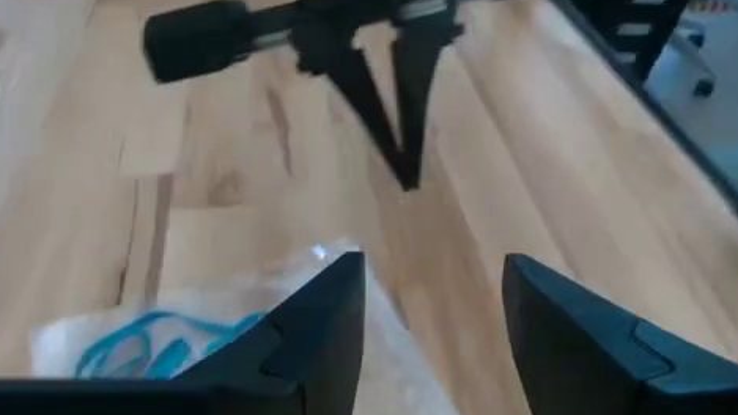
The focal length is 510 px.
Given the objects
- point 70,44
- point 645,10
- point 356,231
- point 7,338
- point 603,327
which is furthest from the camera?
point 645,10

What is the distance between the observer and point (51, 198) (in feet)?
0.96

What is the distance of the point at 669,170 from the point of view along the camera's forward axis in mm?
358

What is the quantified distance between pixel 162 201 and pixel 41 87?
152 mm

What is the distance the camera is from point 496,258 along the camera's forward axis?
0.952 ft

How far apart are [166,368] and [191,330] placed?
0.02 metres

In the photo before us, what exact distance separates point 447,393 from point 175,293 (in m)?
0.14

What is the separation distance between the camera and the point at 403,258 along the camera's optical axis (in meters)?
0.28

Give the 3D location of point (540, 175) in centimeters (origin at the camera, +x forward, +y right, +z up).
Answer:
(34.4, 11.8, 2.2)

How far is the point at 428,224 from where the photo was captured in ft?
1.00

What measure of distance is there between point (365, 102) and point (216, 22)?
0.224ft

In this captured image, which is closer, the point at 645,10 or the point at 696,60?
the point at 645,10

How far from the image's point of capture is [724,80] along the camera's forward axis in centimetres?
191.6

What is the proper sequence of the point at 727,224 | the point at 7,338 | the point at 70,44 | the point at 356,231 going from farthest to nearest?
the point at 70,44
the point at 727,224
the point at 356,231
the point at 7,338

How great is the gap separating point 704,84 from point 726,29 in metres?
0.65

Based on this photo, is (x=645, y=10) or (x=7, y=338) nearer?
(x=7, y=338)

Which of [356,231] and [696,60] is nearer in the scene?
[356,231]

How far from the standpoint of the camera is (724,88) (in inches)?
73.85

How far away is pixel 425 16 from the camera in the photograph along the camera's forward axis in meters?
0.21

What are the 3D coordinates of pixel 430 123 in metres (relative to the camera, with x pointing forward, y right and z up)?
(0.374, 0.046, 0.062)

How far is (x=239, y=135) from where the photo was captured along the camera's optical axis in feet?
1.13

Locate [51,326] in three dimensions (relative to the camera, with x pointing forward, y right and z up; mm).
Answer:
(240, -146, -55)
